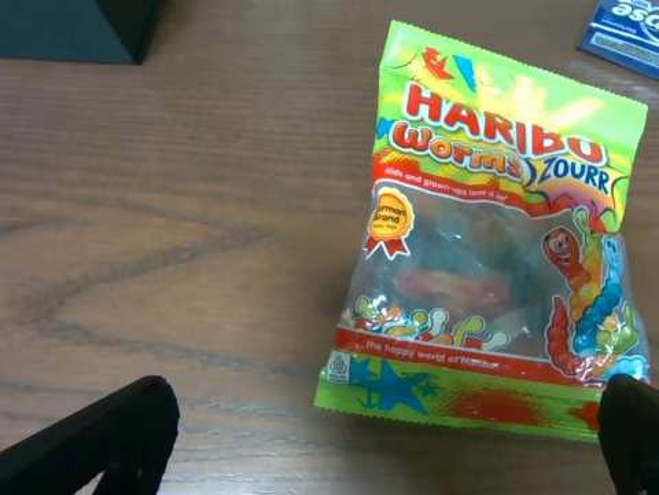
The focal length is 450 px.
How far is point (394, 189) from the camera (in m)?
0.195
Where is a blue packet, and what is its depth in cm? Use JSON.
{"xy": [648, 36], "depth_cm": 25.2}
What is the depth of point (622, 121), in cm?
23.4
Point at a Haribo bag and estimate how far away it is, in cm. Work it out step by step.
Position in the image: (489, 332)
Endpoints: (369, 216), (625, 267)
Size in the image = √((625 - 369)² + (267 - 216)²) = 261 px
Actual size ≈ 11.3 cm
Depth = focal length · actual size / size in the image = 450 · 11.3 / 261 = 19.5 cm
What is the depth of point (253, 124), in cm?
24.7
